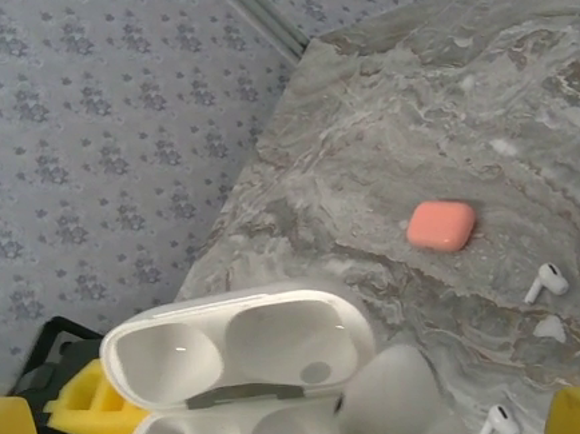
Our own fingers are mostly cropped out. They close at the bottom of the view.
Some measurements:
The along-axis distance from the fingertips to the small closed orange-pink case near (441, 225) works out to 33.1 cm.
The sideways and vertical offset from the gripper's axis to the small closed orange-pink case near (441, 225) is 13.4 cm to the right and 12.2 cm down.
